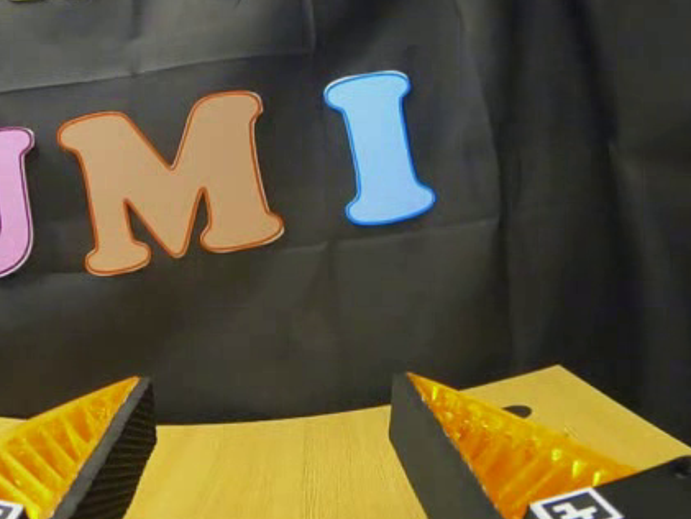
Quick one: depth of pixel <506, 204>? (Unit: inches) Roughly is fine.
39in

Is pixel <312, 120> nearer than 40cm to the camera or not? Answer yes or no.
no

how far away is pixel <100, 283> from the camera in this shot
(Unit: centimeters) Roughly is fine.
88cm

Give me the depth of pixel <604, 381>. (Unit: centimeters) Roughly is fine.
105cm

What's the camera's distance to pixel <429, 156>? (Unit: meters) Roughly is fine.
0.97m

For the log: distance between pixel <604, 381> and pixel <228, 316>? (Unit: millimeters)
805mm

